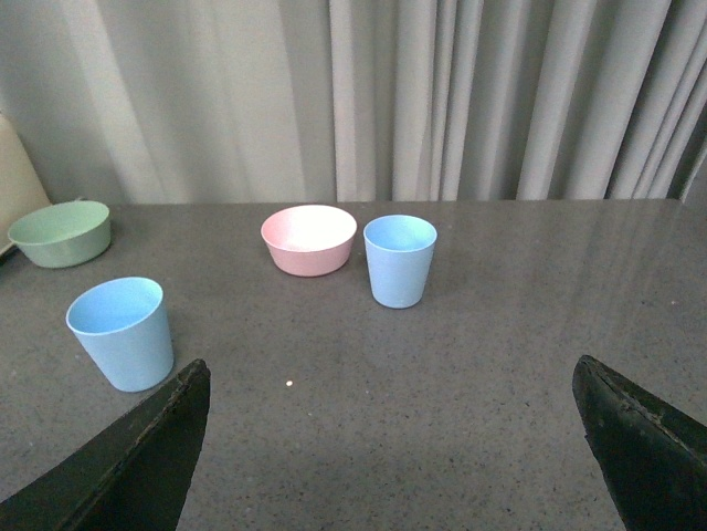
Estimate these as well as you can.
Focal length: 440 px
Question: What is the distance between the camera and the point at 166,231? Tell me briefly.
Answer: The point at 166,231 sits 64.6 centimetres from the camera.

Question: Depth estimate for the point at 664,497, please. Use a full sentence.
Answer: The photo places the point at 664,497 at a depth of 7.5 centimetres.

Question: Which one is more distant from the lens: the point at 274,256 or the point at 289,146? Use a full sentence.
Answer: Looking at the point at 274,256 and the point at 289,146, the one further back is the point at 289,146.

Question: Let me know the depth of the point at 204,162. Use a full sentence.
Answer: The range from the camera to the point at 204,162 is 71.5 centimetres.

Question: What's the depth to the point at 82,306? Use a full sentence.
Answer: In camera coordinates, the point at 82,306 has a depth of 37.3 centimetres.

